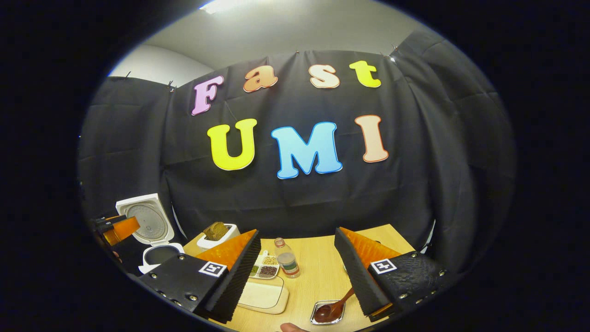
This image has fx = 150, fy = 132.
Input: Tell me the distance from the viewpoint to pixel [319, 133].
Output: roughly 78.6 cm
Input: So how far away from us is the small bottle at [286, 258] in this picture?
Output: roughly 37.3 cm
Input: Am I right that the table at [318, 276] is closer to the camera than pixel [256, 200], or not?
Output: yep
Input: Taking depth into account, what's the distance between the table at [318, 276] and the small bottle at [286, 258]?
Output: roughly 15.8 cm
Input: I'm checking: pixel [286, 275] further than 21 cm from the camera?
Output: yep
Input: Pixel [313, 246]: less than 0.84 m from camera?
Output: yep
